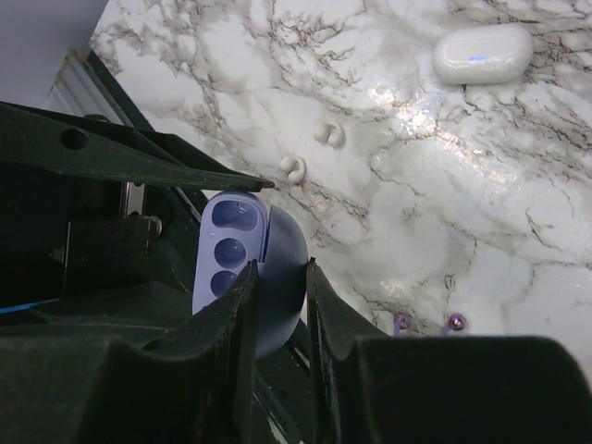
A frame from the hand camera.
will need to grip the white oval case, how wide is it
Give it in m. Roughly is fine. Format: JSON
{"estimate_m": 0.04}
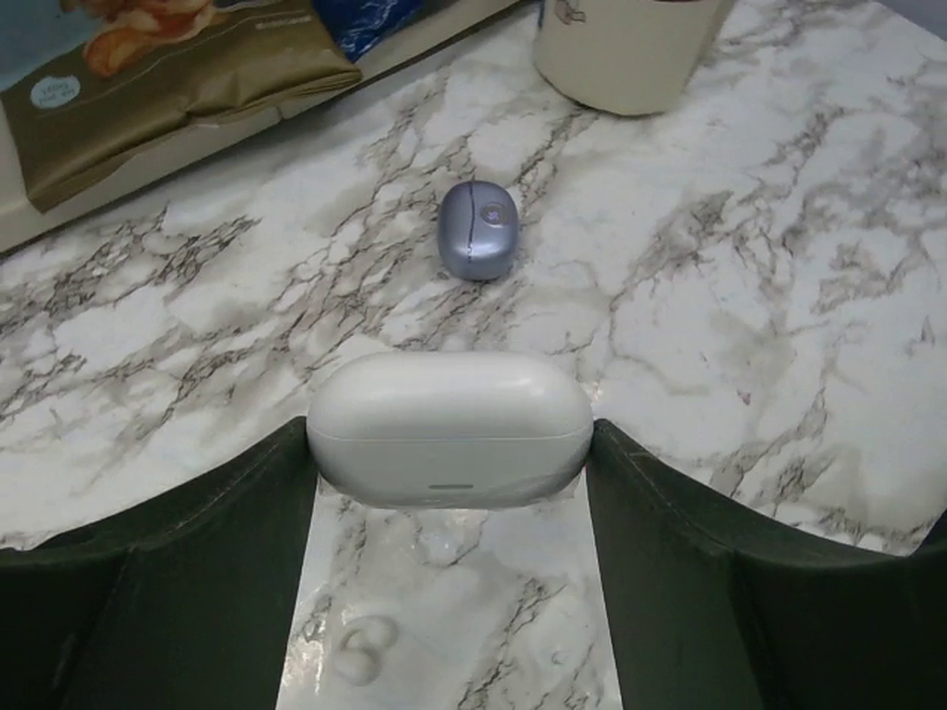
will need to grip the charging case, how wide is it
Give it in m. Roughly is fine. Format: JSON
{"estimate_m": 0.05}
